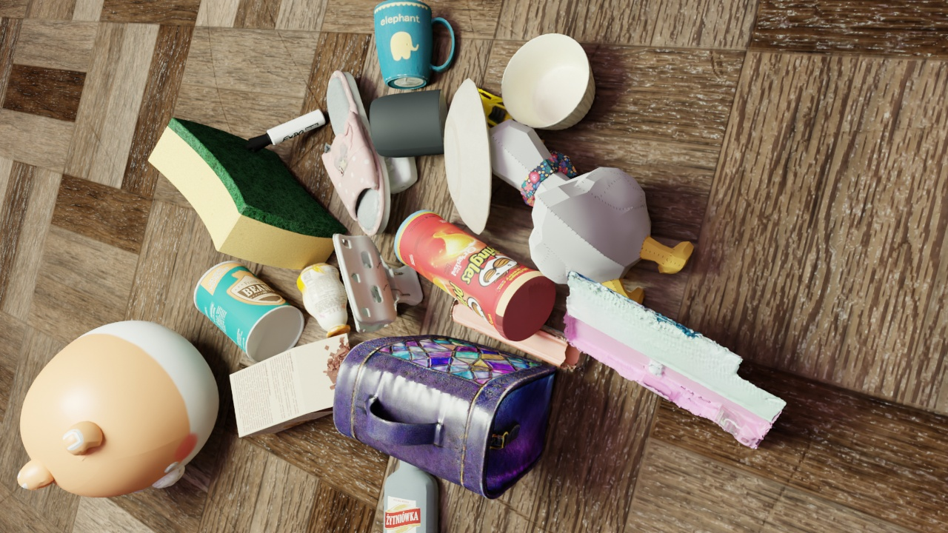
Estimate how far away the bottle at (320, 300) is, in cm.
98.8
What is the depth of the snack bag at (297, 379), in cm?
99.1
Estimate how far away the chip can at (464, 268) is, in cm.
83.6
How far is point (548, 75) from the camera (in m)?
0.807
